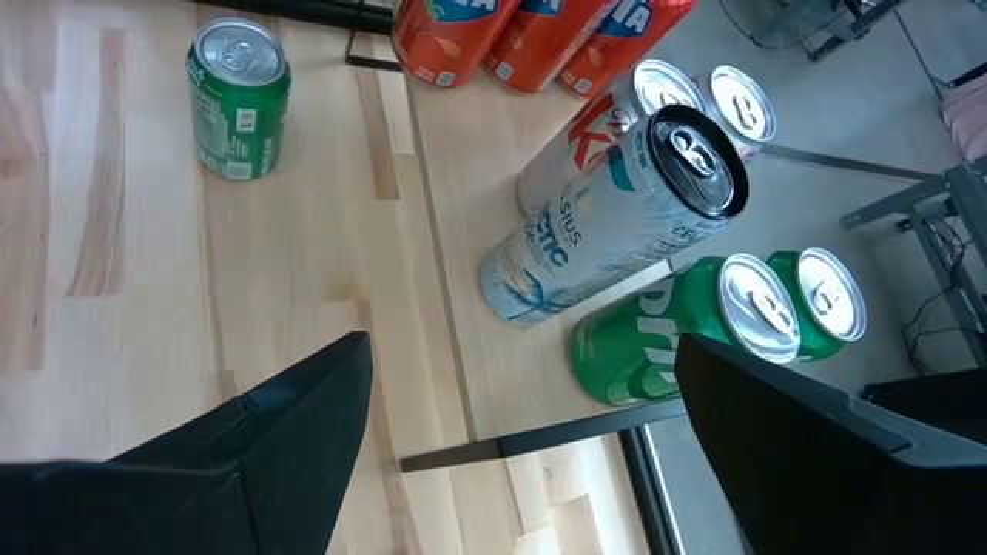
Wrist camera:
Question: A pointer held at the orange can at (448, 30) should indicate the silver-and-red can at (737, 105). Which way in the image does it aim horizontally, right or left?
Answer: right

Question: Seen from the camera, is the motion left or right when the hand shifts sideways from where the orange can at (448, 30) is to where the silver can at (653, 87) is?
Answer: right

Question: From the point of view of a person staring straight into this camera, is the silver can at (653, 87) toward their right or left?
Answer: left

